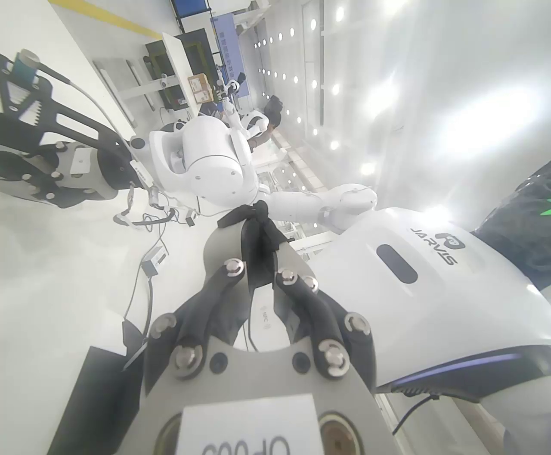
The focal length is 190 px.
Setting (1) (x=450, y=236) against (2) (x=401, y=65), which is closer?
(1) (x=450, y=236)

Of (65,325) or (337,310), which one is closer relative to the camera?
(337,310)

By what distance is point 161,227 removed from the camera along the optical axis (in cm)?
176.3

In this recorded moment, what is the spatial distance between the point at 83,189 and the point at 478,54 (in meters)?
4.580

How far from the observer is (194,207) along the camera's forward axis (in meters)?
2.725

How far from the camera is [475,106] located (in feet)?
9.312

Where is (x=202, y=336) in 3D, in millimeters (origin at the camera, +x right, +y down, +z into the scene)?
(-22, 38, 66)

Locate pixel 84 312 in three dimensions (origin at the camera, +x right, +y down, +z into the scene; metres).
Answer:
(-0.273, 0.130, 0.291)

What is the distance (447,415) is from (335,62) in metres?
6.762

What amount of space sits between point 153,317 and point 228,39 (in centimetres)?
670.5

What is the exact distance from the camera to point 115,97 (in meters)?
1.589

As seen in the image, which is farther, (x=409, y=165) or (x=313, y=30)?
(x=313, y=30)

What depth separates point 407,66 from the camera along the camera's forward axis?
134.17 inches

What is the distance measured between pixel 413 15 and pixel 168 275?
520.1 centimetres

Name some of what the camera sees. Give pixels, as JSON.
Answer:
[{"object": "black zip tie", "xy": [233, 217]}]

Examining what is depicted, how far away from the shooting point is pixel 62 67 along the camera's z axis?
382mm

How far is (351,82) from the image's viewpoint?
436.7cm

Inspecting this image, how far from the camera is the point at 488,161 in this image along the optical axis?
2.918 m
